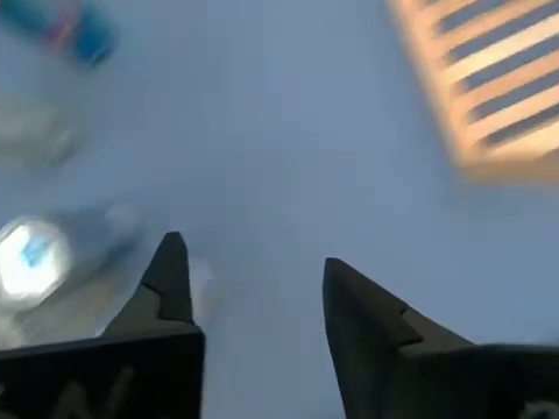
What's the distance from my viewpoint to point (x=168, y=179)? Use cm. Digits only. 34.5
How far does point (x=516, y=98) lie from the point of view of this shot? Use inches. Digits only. 12.9
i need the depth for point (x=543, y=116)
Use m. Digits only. 0.329
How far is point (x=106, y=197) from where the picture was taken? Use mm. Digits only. 347
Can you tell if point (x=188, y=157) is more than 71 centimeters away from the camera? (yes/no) no
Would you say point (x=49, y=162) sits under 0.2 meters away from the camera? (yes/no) no
